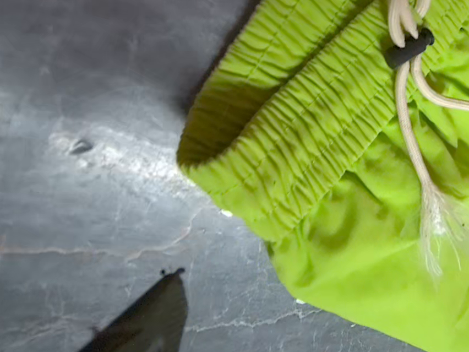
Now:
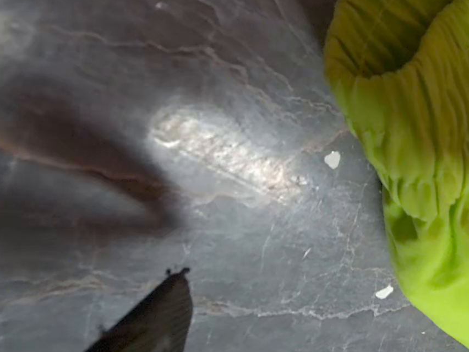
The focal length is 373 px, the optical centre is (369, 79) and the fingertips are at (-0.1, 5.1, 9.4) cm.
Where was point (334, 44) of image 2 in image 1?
[185, 141]
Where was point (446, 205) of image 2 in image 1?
[289, 228]
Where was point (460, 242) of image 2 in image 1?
[310, 251]
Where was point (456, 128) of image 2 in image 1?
[285, 176]
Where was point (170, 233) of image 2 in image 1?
[114, 282]
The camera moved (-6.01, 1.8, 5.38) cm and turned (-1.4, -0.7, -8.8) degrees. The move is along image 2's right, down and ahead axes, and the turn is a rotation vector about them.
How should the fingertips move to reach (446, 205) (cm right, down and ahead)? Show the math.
Same point in image 1: (289, 228)
Lens distortion: small
With the camera's turn undone = (289, 228) rotated by (1.4, 0.7, 8.8) degrees = (274, 204)
Disparity in x = 274 - 446 = -172 px
Pixels from centre = 274 - 369 = -95 px
Depth = (focal length × move right - pixels from centre × move ahead) / disparity = (373 × (-6.01) - (-95) × 5.38) / (-172) = (-2241.73 - (-511.1)) / (-172) = -1730.63 / (-172) = 10.1 cm
Right of the camera ≈ 2.1 cm
Down from the camera ≈ 3.2 cm
From the fingertips = (right, down, depth) - fingertips = (2.1, 3.2, 10.1) - (-0.1, 5.1, 9.4) = (2.2, -1.9, 0.7) cm
Between the fingers? maybe
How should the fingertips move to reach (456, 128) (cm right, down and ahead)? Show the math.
Same point in image 1: (285, 176)
Lens distortion: small
With the camera's turn undone = (285, 176) rotated by (1.4, 0.7, 8.8) degrees = (277, 153)
Disparity in x = 277 - 456 = -179 px
Pixels from centre = 277 - 369 = -92 px
Depth = (focal length × move right - pixels from centre × move ahead) / disparity = (373 × (-6.01) - (-92) × 5.38) / (-179) = (-2241.73 - (-494.96)) / (-179) = -1746.77 / (-179) = 9.8 cm
Right of the camera = (x - centre x) × depth / focal length = (456 - 369) × 9.8 / 373 = 2.3 cm
Down from the camera = (y - centre y) × depth / focal length = (128 - 79) × 9.8 / 373 = 1.3 cm
From the fingertips = (right, down, depth) - fingertips = (2.3, 1.3, 9.8) - (-0.1, 5.1, 9.4) = (2.4, -3.8, 0.4) cm
Between the fingers? no
